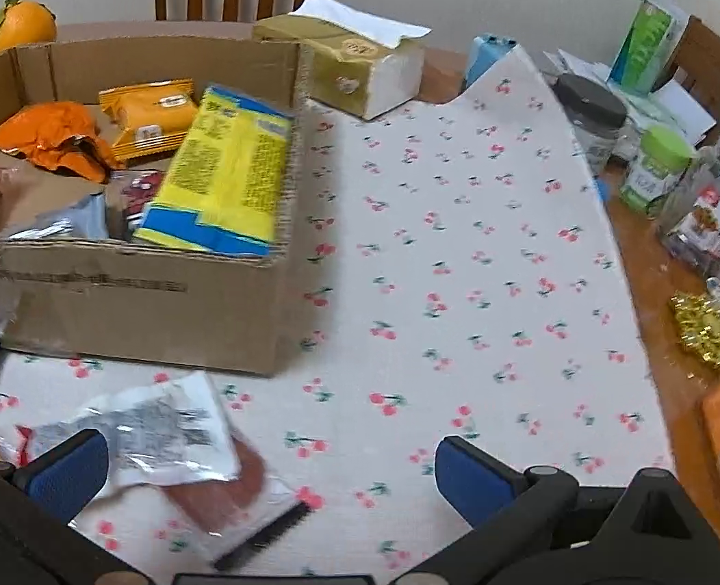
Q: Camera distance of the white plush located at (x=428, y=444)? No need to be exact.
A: Can't see any white plush.
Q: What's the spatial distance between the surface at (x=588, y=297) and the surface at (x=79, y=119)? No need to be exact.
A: ~37 cm.
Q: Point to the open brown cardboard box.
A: (x=72, y=295)
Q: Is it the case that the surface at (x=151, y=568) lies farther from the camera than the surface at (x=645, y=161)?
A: No.
